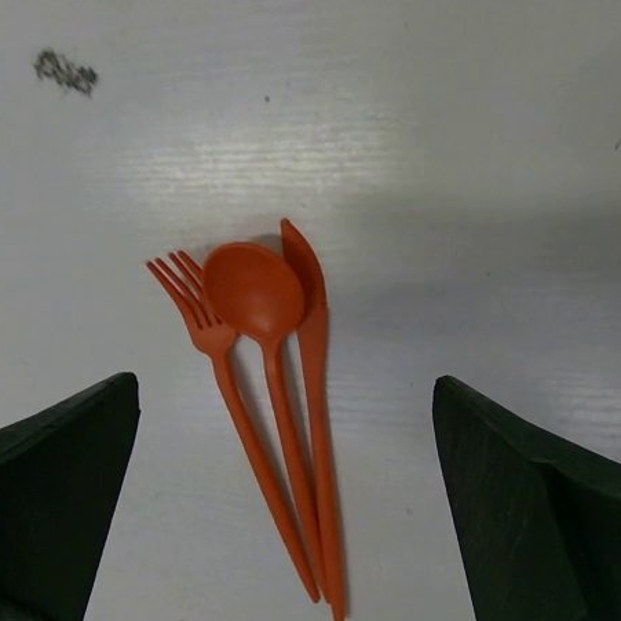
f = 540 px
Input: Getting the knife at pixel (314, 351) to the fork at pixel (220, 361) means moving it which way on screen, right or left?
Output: left
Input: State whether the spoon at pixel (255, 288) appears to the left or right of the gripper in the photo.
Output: left
